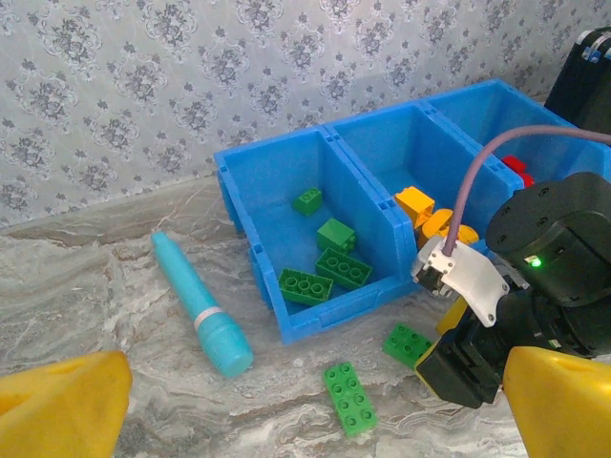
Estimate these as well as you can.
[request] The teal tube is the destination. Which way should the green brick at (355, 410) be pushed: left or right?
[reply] Left
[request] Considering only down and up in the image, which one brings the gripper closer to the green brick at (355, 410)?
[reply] Down
